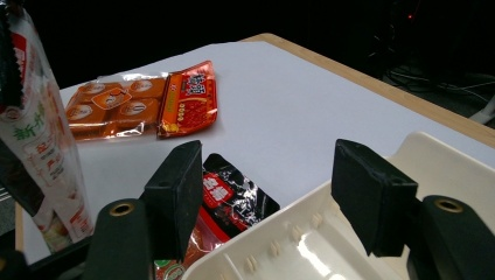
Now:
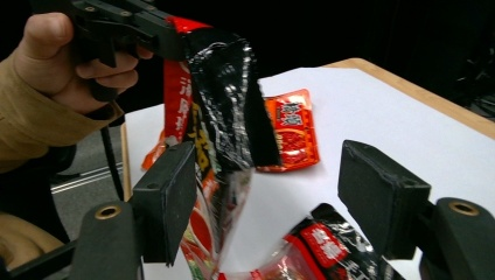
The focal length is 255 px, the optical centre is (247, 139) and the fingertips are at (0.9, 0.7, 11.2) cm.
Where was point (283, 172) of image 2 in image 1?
[183, 135]
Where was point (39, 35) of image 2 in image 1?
out of view
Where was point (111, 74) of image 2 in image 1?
out of view
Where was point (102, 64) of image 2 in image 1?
out of view
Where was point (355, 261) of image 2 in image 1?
[240, 199]
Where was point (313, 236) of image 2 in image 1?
[203, 184]
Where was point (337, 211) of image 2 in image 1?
[226, 160]
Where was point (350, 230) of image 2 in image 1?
[237, 174]
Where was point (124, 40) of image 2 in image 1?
out of view
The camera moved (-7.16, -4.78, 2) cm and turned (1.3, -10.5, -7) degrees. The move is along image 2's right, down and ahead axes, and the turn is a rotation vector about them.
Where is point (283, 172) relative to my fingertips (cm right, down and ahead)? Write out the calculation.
In image 1: (183, 135)
Lens distortion: small
Corrected for the turn = (183, 135) rotated by (-1.3, 10.5, 7) degrees = (231, 136)
Shift in x = 231 - 283 = -52 px
Pixels from centre = 231 - 247 = -16 px
Depth = (focal length * move right - pixels from centre * move ahead) / shift = (255 * (-7.16) - (-16) * 2) / (-52) = (-1825.8 - (-32)) / (-52) = -1793.8 / (-52) = 34.5 cm
Right of the camera = (x - centre x) * depth / focal length = (283 - 247) * 34.5 / 255 = 4.9 cm
Down from the camera = (y - centre y) * depth / focal length = (172 - 139) * 34.5 / 255 = 4.5 cm
From the fingertips = (right, down, depth) - fingertips = (4.9, 4.5, 34.5) - (0.9, 0.7, 11.2) = (4.0, 3.8, 23.3) cm
Between the fingers? no
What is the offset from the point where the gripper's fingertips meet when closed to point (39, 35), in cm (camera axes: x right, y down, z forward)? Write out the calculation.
In image 1: out of view, so can't triangulate
Estimated depth ~ 19.8 cm
Right of the camera ~ -16.3 cm
Down from the camera ~ -8.2 cm
From the fingertips = (right, down, depth) - fingertips = (-16.3, -8.2, 19.8) - (0.9, 0.7, 11.2) = (-17.2, -8.9, 8.6) cm
Between the fingers? no
